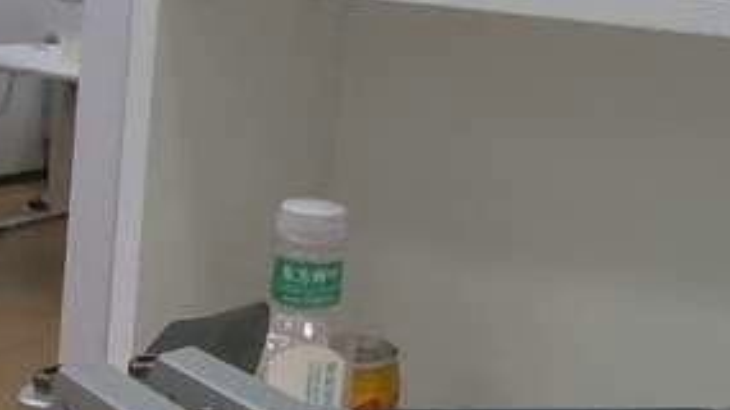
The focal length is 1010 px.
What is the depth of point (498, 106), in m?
0.766
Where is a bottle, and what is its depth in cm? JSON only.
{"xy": [311, 229], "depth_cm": 57.9}
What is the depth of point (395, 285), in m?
0.804
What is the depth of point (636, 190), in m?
0.733
